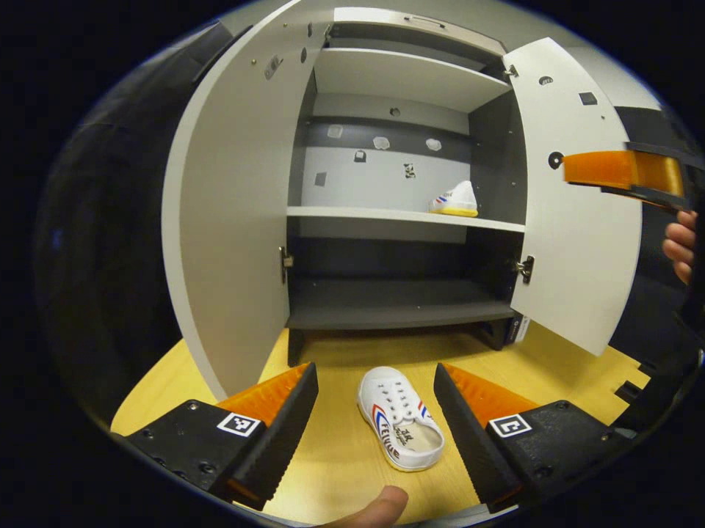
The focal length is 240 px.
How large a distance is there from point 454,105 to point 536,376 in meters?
0.82

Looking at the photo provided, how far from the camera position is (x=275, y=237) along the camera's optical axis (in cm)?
30.4

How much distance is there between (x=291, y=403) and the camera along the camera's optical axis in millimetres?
93

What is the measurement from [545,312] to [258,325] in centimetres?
44.7

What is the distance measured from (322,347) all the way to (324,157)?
52.3cm

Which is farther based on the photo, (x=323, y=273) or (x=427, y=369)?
(x=323, y=273)

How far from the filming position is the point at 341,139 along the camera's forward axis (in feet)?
1.78

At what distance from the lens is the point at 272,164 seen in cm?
25.1

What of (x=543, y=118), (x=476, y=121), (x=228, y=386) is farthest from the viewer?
(x=476, y=121)

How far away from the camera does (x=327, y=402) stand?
1.004ft

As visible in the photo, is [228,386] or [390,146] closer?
[228,386]

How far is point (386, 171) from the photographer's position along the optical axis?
57.7cm

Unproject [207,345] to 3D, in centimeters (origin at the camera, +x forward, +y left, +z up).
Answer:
(13.3, 10.3, -6.3)

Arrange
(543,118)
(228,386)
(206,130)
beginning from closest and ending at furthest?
(206,130)
(228,386)
(543,118)

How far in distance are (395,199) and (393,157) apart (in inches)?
5.32

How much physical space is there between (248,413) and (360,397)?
10.27 inches

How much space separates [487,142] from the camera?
0.47m

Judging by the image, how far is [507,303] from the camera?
0.42m

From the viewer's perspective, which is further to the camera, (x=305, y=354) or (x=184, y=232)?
(x=305, y=354)

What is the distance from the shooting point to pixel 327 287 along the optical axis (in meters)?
0.53

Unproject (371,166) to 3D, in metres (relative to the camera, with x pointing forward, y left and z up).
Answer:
(0.570, -0.046, 0.294)

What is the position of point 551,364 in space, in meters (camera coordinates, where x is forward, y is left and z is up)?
(0.325, -0.426, -0.254)

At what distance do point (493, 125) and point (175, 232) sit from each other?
2.236 feet
